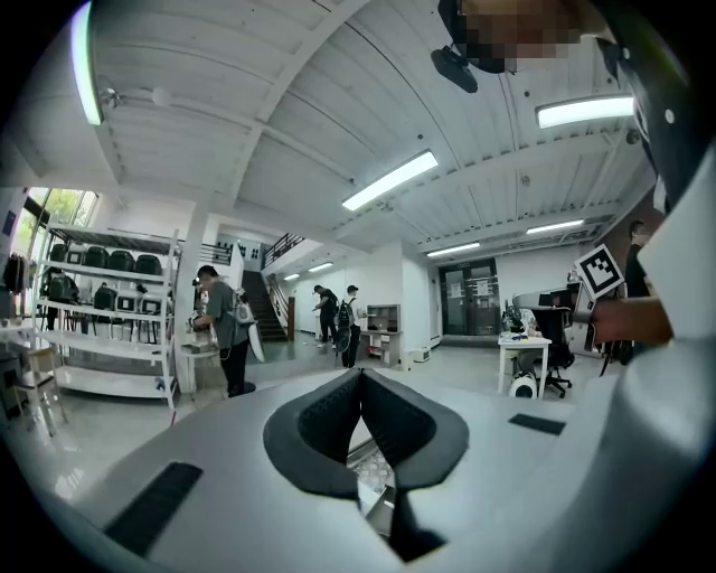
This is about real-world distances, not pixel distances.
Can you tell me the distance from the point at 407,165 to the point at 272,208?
2338 mm

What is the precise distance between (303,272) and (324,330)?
2.924 meters

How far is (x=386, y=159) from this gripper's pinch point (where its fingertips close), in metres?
2.244

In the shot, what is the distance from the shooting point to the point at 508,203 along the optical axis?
2193 millimetres

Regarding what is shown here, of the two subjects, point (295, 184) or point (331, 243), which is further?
point (331, 243)

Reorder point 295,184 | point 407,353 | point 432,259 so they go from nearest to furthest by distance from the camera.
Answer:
1. point 295,184
2. point 407,353
3. point 432,259

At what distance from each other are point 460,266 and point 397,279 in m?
2.789

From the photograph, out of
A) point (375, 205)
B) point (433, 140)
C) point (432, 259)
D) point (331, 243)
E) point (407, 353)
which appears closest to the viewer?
point (433, 140)

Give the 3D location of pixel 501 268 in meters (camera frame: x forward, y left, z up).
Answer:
(4.159, -4.263, 0.526)

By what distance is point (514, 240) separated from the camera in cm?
317.9

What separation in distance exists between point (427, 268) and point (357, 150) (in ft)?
13.131

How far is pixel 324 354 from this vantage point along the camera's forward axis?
324.8cm

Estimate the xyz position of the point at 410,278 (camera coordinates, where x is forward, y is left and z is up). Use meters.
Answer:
(3.896, -1.208, 0.178)

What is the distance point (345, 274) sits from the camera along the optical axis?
16.192 feet

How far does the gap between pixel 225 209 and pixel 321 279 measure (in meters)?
3.790

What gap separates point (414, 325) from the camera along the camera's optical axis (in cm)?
381.0

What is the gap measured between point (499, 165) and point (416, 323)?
3.439 meters

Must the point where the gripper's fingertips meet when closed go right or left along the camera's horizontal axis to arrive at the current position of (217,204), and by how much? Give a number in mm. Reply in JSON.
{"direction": "left", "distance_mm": 2175}

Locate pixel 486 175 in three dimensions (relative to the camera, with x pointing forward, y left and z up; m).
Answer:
(1.578, -1.574, 1.371)

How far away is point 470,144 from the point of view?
4.397 feet

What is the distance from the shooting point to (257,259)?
19.890 ft

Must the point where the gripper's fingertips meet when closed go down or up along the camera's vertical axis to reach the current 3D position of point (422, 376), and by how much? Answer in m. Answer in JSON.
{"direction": "down", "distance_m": 1.507}

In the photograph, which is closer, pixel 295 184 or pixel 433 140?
pixel 433 140

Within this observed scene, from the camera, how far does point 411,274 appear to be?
396.1 centimetres

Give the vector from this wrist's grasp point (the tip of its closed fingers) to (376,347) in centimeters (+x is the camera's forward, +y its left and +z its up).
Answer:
(358.2, -39.0, -135.4)

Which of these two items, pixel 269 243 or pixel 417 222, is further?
pixel 269 243

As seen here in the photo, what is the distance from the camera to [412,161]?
1.295 m
